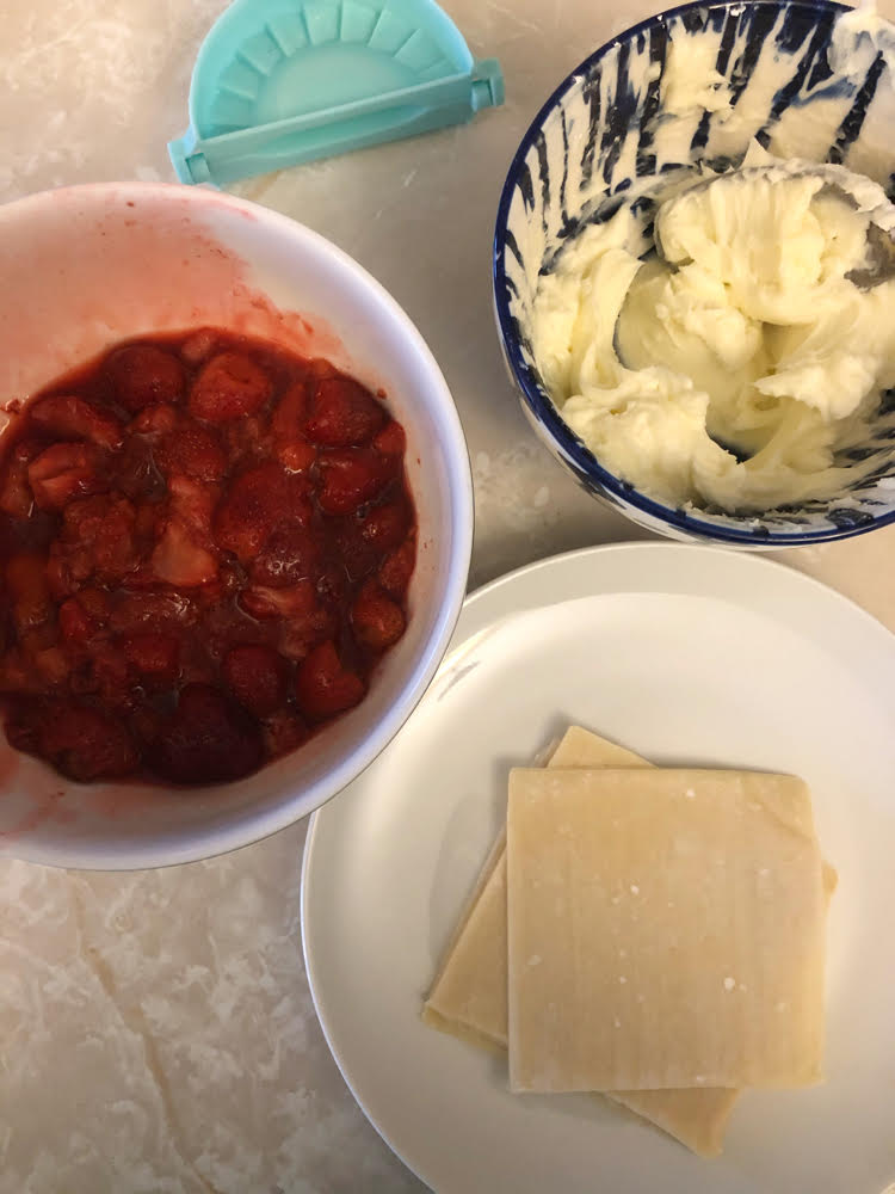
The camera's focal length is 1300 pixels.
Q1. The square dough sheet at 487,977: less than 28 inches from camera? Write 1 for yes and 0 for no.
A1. 1

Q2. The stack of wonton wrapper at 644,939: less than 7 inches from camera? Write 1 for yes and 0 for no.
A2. 0

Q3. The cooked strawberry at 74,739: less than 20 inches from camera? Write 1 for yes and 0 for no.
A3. 1

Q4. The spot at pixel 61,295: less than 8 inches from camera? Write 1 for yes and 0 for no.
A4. 0

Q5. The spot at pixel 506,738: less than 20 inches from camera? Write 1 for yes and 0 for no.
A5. 1

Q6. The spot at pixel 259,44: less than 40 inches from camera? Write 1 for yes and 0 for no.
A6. 1

